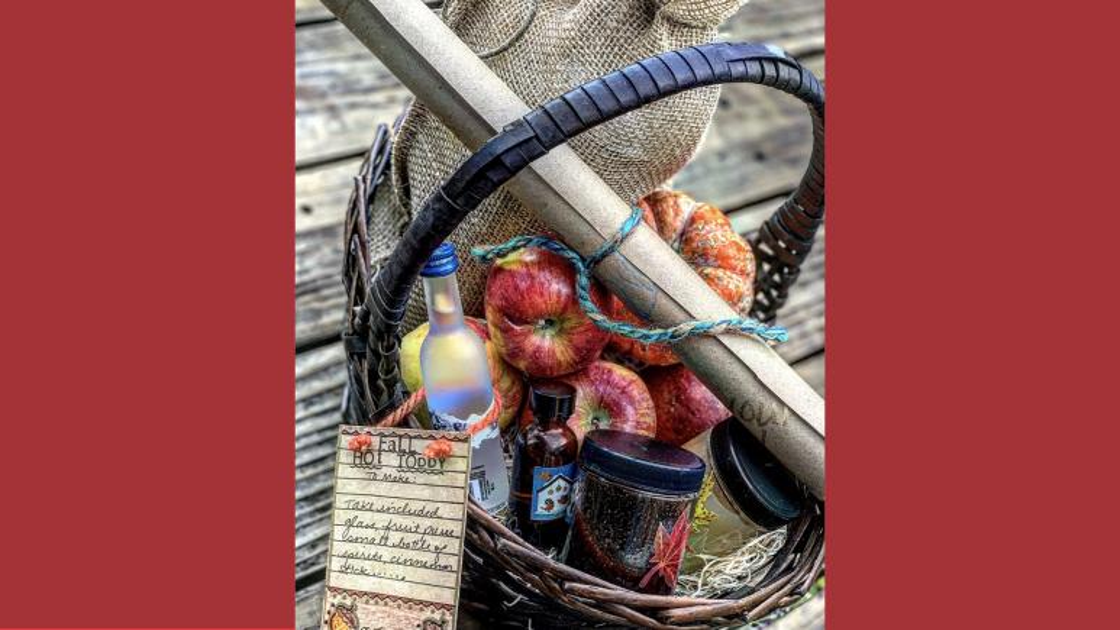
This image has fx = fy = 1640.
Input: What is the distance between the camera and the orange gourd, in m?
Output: around 0.930 metres
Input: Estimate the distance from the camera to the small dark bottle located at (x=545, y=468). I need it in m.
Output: around 0.830 metres
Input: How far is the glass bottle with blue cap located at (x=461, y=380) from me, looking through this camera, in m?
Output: around 0.833 metres
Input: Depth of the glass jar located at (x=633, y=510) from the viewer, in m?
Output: around 0.795 metres
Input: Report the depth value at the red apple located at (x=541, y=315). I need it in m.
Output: around 0.879 metres
